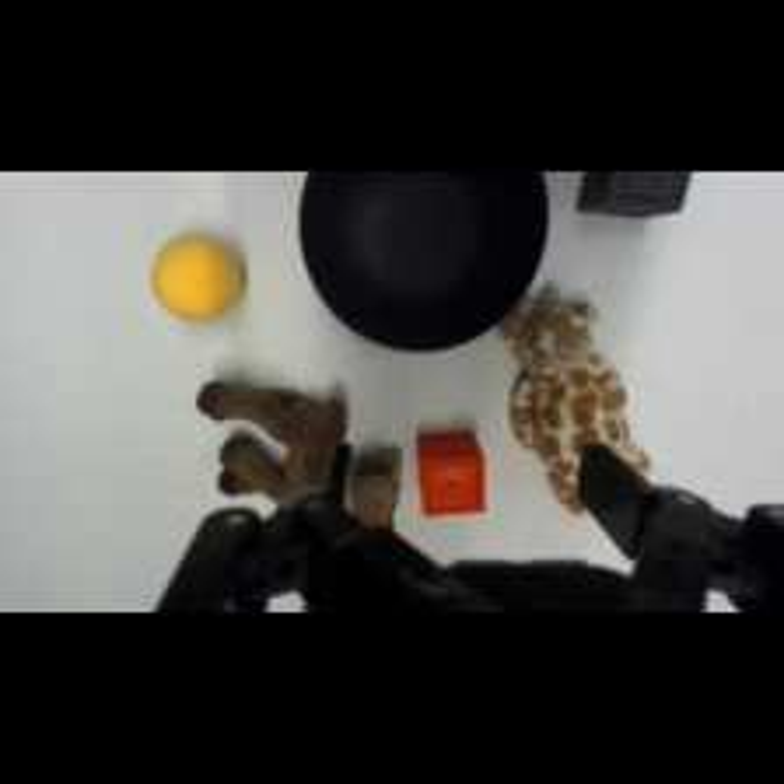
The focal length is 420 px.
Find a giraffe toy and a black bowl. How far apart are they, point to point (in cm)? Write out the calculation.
Giraffe toy: at (572, 400), depth ≈ 35.2 cm
Black bowl: at (425, 253), depth ≈ 36.4 cm
Gap in the image plane ≈ 17.5 cm
Depth gap = 36.4 − 35.2 = 1.2 cm
Distance = √(gap in the image plane² + depth gap²) = √(17.5² + 1.2²) = 17.5 cm
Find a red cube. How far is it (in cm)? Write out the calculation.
Position in the image: (449, 474)
Edges: (451, 432), (451, 512)
Apparent span = 512 − 432 = 80 px
Physical span ≈ 7.4 cm
Distance = focal length × physical span ÷ apparent span = 420 × 7.4 ÷ 80 = 38.9 cm
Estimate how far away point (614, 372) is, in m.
0.378
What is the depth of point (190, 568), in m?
0.085
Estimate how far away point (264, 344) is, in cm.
39.2
